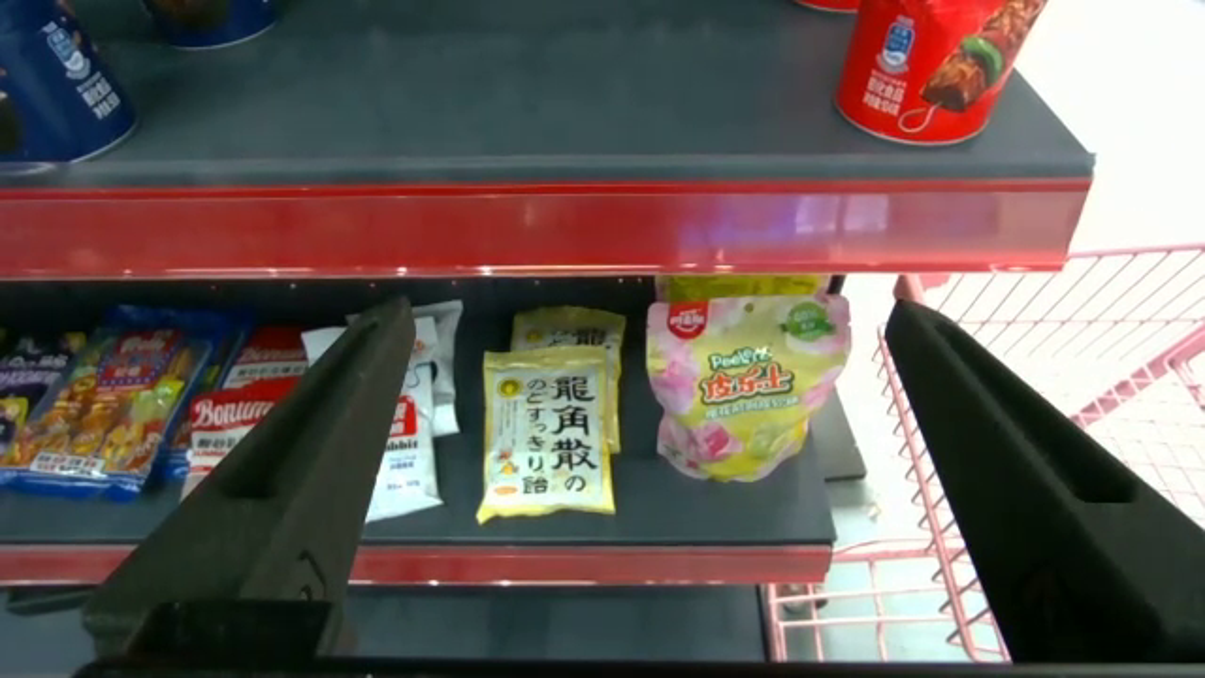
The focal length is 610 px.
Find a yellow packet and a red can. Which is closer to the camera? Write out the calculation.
Yellow packet: at (546, 383), depth ≈ 67.0 cm
Red can: at (934, 48), depth ≈ 24.8 cm
Compare the depths: 24.8 < 67.0
Closer: red can
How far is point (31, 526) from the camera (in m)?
0.607
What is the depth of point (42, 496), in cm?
62.4
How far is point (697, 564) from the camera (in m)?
0.643
